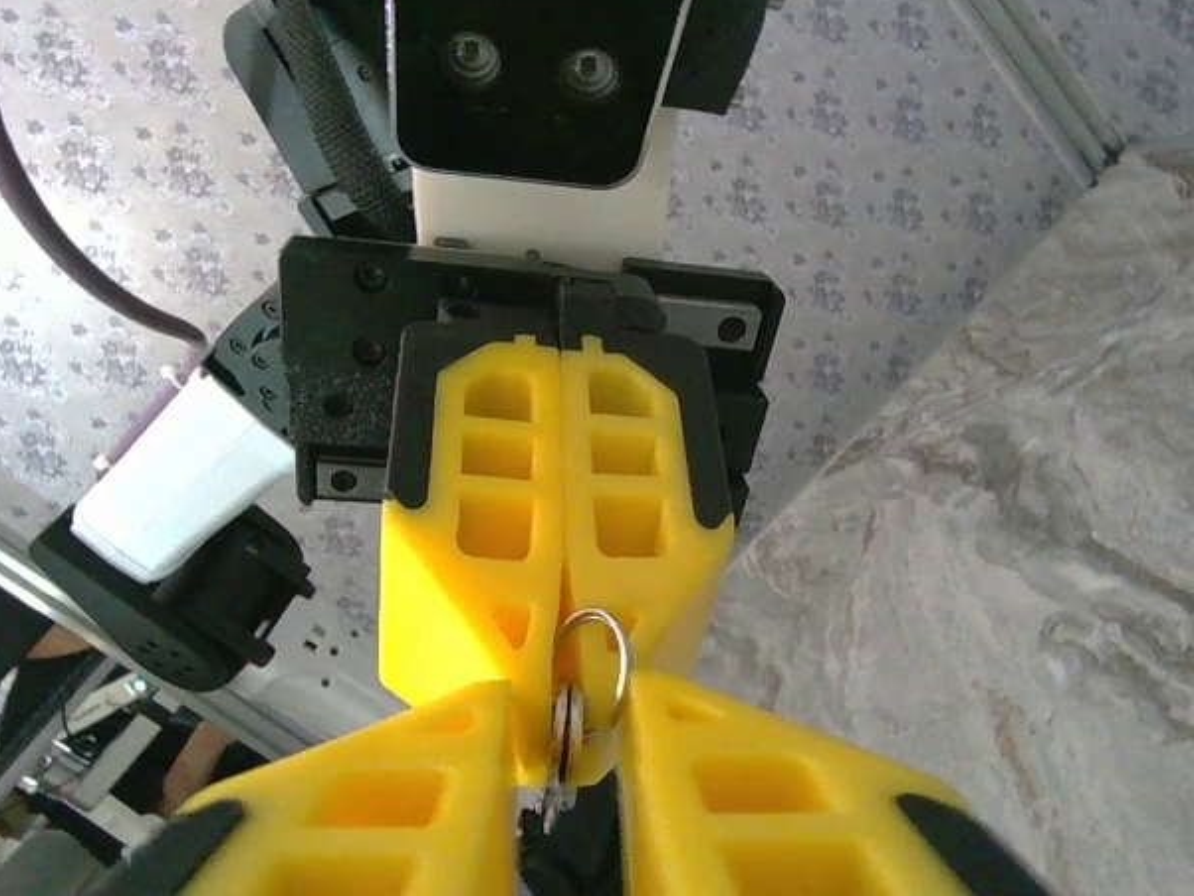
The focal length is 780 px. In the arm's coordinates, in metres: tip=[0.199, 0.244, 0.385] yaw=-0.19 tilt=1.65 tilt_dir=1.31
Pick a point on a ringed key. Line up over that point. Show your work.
Ringed key: pixel (564, 736)
Where the gripper would land: (571, 713)
Offset right in the picture ≈ -0.002 m
Offset up in the picture ≈ -0.001 m
Picture right, in the arm's axes = (cos(yaw), sin(yaw)) = (cos(-0.19), sin(-0.19)) = (0.982, -0.189)
Picture up, in the arm's axes = (-sin(yaw), cos(yaw)) = (0.189, 0.982)
Move = offset right · picture right + offset up · picture up = -0.002 · (0.982, -0.189) + (-0.001) · (0.189, 0.982) = (-0.002, -0.001) m
New position = tip + move = (0.199, 0.244) + (-0.002, -0.001) = (0.197, 0.243) m
Distance to move = √((-0.002)² + (-0.001)²) = 0.002 m
Lined up already (within 0.02 m)? 0.002 < 0.02, so yes
